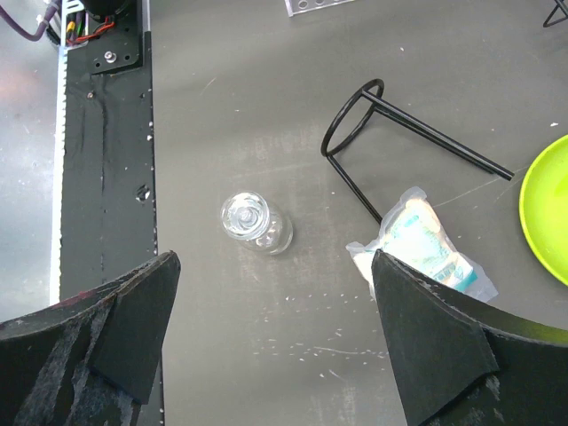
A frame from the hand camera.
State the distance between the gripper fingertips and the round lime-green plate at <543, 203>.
276 mm
